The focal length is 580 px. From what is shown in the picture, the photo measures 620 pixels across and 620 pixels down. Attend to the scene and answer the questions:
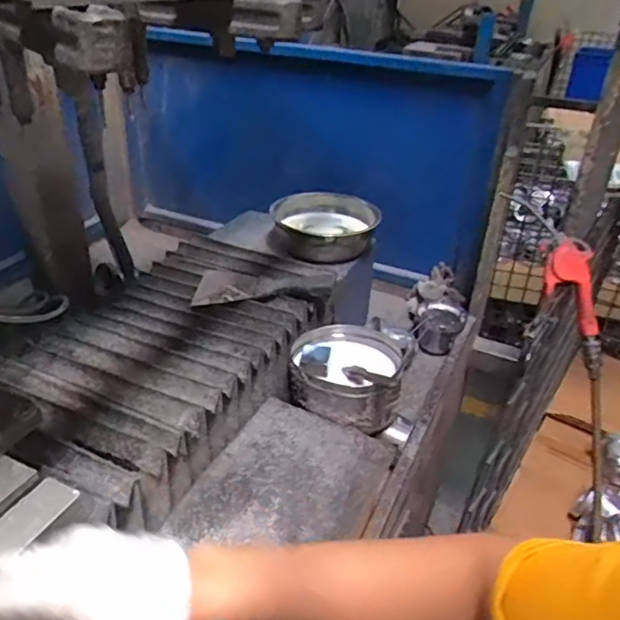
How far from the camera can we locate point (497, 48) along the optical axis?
2203mm

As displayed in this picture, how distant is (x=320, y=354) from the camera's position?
793mm

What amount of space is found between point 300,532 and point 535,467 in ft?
2.48

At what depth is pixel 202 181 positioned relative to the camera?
132.9cm

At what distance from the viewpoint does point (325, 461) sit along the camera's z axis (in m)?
0.69

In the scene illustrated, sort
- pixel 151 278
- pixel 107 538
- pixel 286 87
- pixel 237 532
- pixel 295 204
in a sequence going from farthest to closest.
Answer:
pixel 286 87
pixel 295 204
pixel 151 278
pixel 237 532
pixel 107 538

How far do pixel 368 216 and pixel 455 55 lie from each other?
5.119ft

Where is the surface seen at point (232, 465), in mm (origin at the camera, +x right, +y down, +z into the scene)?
(-91, 183, 681)

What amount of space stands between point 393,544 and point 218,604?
12.0 centimetres

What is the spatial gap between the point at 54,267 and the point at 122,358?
0.40m

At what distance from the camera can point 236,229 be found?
1058mm

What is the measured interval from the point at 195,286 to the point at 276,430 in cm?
26.1

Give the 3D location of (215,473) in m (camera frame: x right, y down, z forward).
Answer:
(-0.110, 0.190, 0.669)

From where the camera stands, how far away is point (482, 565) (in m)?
0.37

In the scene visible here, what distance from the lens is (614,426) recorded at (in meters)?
1.33

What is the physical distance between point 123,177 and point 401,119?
0.69 m

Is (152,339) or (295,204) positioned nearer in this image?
(152,339)

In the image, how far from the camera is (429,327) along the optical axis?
3.378 feet

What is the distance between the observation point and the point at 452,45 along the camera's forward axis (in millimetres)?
2196

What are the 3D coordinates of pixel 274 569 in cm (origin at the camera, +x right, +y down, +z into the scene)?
(-2.2, 16.3, 36.1)

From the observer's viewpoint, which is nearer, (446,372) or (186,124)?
(446,372)

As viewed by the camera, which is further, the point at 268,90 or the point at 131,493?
the point at 268,90

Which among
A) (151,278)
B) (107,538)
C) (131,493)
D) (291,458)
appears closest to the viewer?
(107,538)
